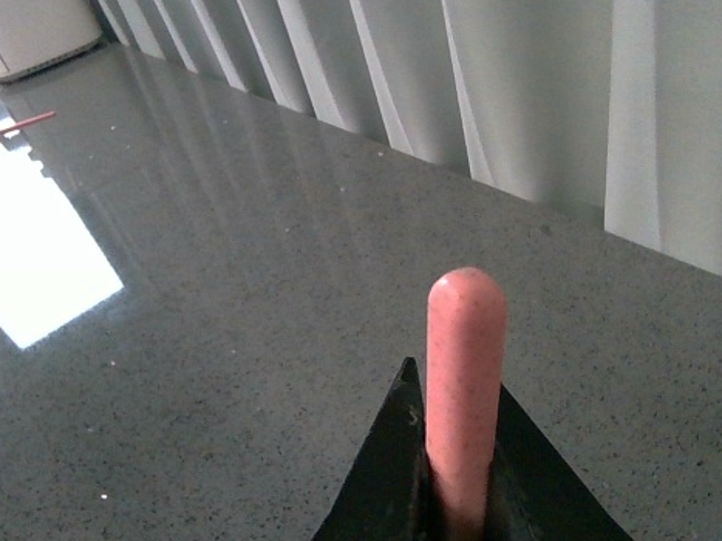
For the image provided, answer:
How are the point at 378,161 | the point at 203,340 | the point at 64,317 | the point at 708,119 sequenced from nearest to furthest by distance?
the point at 708,119 < the point at 203,340 < the point at 64,317 < the point at 378,161

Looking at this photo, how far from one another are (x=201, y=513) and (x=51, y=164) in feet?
2.350

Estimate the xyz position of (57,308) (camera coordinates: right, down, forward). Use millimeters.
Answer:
(-302, 37, 621)

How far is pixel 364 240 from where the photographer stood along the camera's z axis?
0.586 metres

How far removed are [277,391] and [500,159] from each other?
296 mm

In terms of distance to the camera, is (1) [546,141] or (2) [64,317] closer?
(1) [546,141]

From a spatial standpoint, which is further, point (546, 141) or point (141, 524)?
point (546, 141)

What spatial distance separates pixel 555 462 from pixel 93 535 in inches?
16.21

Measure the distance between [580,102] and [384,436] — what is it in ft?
1.597

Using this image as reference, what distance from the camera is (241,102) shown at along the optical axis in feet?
3.102

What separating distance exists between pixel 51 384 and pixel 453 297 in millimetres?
547

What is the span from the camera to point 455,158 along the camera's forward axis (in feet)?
2.169

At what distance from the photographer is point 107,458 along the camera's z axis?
1.489 ft

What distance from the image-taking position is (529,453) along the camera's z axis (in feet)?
0.247

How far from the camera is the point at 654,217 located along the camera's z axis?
18.55 inches

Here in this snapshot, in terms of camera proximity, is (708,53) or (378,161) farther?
(378,161)

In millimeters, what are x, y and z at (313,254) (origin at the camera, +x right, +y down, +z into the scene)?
(-46, -16, 592)

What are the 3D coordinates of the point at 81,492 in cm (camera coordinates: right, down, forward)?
(-19.3, 15.3, 43.6)

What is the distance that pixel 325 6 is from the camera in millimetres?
655

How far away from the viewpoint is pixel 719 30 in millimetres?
341

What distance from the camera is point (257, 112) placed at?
2.947 feet

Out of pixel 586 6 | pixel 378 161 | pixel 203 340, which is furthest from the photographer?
pixel 378 161

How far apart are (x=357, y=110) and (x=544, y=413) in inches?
17.94
